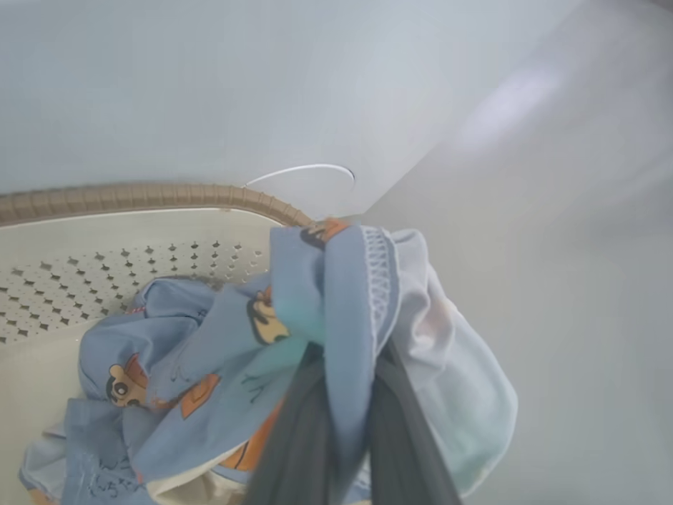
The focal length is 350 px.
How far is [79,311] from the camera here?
0.786 ft

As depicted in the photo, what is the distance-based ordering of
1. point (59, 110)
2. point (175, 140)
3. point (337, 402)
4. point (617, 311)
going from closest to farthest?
point (337, 402), point (59, 110), point (175, 140), point (617, 311)

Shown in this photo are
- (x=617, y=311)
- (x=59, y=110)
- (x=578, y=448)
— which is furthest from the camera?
(x=617, y=311)

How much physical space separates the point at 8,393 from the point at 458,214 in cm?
47.6

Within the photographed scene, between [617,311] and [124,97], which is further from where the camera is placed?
[617,311]

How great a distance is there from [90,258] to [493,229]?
1.503 ft

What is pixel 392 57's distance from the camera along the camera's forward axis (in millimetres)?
155

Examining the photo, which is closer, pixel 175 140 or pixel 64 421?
pixel 175 140

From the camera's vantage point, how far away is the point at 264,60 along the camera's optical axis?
13.3cm

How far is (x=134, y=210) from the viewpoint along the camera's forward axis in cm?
18.1

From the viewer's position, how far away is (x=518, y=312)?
1.481ft

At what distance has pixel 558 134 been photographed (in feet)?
2.125

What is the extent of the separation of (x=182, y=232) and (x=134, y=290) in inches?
2.88

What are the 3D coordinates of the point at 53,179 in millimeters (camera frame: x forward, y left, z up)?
(151, 117, 30)

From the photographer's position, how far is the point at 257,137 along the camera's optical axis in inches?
6.84

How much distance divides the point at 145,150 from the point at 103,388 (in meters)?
0.172

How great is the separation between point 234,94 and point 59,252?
12.3 centimetres

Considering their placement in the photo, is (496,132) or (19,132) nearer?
(19,132)

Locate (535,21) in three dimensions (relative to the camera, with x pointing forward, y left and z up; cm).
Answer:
(16.6, -9.6, 11.2)

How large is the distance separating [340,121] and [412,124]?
5.4cm

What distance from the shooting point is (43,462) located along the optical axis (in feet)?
0.751

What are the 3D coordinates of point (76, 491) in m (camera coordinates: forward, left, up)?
(0.204, 0.155, -0.142)

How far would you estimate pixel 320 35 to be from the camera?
0.131 metres
